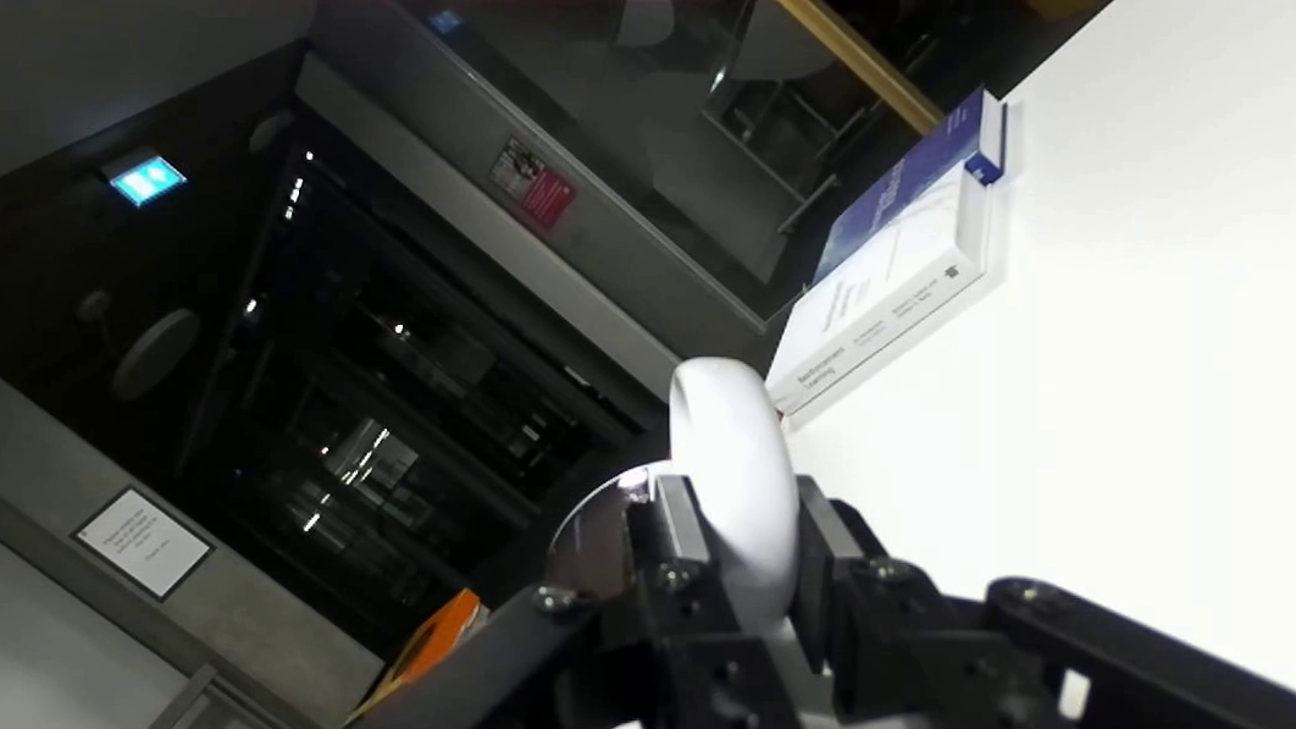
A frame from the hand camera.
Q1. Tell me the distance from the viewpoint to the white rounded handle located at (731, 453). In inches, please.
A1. 6.1 inches.

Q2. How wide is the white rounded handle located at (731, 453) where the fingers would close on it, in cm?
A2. 1.8 centimeters.

